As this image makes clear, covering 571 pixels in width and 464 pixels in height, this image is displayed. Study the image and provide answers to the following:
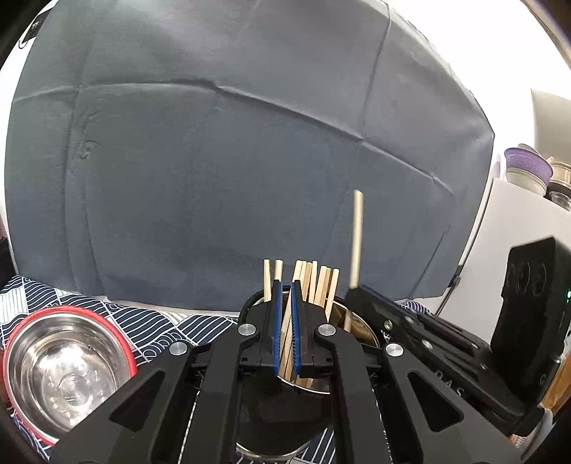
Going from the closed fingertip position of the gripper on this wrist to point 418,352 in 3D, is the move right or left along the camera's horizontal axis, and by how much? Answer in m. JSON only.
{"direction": "right", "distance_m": 0.065}

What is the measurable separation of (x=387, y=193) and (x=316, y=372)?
1.126 feet

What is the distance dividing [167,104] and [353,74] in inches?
9.82

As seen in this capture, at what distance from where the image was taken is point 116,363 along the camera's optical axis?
13.8cm

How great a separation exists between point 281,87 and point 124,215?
25.1 cm

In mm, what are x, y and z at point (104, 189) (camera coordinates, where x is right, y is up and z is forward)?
(-223, 53, 201)

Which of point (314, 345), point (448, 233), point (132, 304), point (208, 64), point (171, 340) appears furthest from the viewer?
point (448, 233)

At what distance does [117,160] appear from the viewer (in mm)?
195

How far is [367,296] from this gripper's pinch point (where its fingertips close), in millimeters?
57

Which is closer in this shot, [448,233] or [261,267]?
[261,267]

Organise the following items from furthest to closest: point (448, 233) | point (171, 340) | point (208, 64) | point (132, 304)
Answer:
point (448, 233), point (132, 304), point (171, 340), point (208, 64)

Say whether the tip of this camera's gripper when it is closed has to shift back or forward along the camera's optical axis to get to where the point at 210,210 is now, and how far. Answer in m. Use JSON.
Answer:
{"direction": "forward", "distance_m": 0.131}

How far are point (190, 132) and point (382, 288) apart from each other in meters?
0.465

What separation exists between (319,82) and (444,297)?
2.710ft

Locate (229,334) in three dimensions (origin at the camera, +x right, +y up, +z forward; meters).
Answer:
(-0.021, -0.038, 0.075)

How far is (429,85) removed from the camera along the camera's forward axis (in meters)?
0.286

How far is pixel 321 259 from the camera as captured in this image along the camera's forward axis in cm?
35.1

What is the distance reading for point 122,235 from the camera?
232 mm

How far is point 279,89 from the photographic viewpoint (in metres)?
0.226

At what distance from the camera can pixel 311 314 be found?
0.089 metres

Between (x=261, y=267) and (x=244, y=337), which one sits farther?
(x=261, y=267)

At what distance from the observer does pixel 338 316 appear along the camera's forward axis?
0.581 ft

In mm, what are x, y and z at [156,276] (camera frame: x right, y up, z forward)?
(-182, -62, 270)

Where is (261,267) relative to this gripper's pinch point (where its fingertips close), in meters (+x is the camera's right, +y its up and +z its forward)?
(-0.034, -0.017, 0.190)

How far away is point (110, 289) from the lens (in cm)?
25.0

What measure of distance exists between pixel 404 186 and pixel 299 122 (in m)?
0.228

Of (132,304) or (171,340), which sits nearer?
(171,340)
